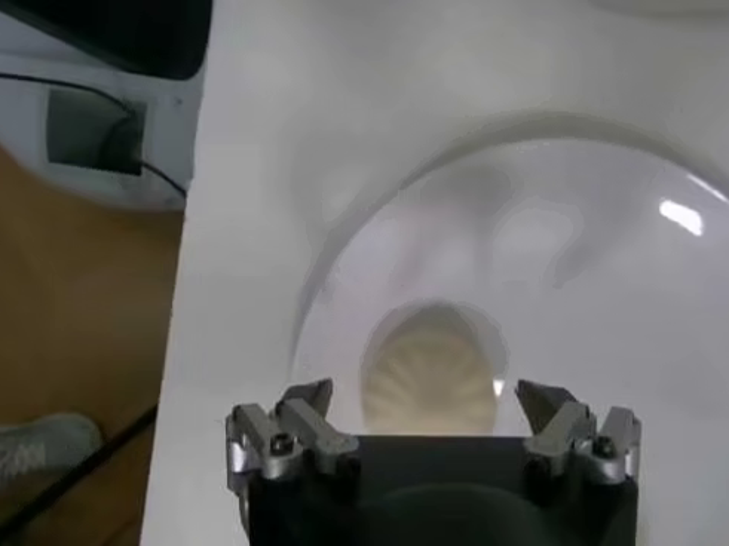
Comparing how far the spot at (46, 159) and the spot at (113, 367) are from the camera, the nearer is the spot at (46, 159).
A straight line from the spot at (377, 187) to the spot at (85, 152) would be 75 cm long.
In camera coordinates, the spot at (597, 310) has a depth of 29 cm.
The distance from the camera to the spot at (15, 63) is 84 cm.
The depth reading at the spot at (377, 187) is 30 cm.
